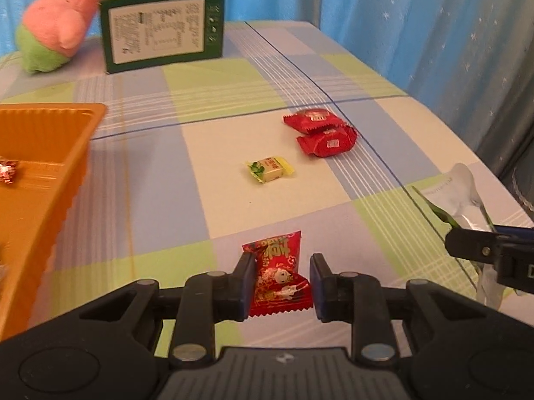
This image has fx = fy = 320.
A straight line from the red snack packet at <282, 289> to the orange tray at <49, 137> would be 31.1 centimetres long.
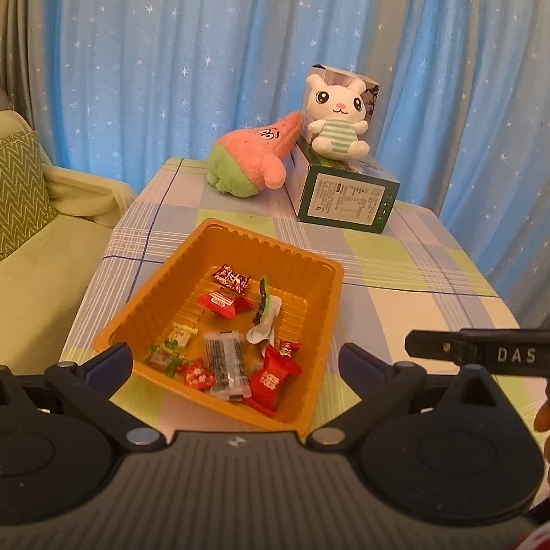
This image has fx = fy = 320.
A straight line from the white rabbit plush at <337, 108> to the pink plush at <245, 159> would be 21.6 centimetres long.
